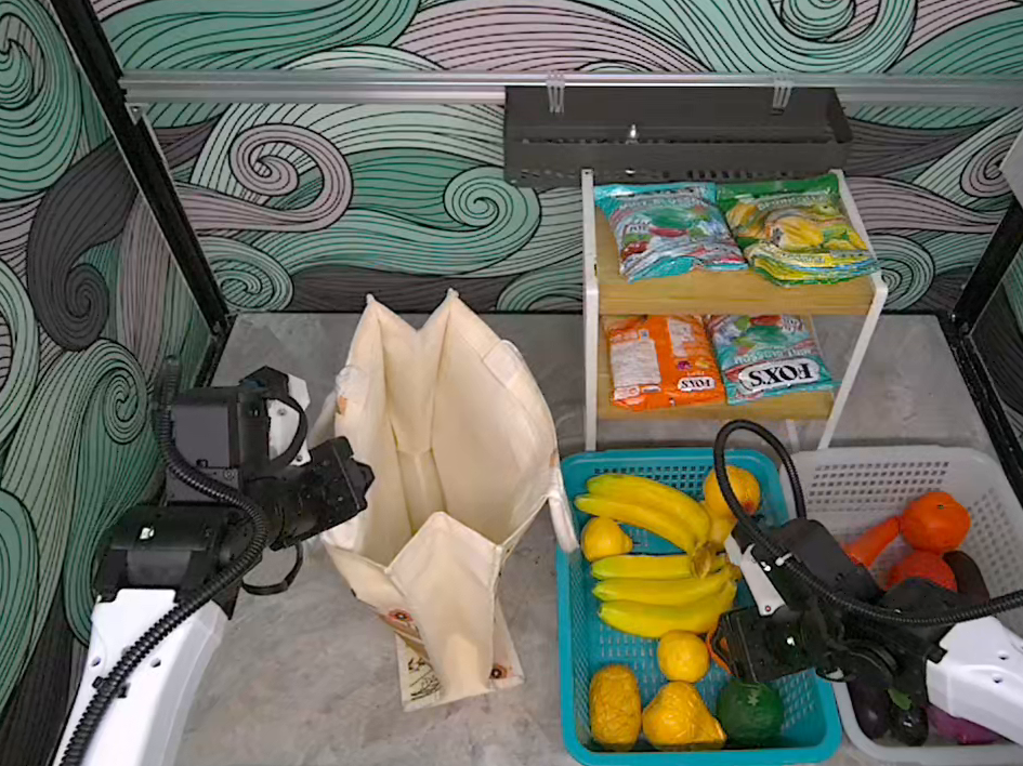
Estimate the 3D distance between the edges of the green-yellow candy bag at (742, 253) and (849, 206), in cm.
13.7
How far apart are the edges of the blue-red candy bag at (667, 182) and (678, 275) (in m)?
0.125
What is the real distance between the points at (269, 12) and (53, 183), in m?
0.311
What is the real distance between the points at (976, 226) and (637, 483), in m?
0.653
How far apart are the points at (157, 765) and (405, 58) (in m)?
0.791
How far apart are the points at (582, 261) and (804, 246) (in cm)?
22.4
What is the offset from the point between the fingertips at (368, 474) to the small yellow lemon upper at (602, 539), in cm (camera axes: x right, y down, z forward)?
23.4, 9.9, 18.1
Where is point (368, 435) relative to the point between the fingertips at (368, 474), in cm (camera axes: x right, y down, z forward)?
-0.5, -3.6, 2.2
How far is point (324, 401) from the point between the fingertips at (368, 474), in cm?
8.2
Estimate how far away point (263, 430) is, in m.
0.577
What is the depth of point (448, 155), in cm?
106.4
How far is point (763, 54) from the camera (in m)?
0.955
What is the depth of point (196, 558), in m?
0.478
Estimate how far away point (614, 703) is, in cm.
80.9
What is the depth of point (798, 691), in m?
0.801
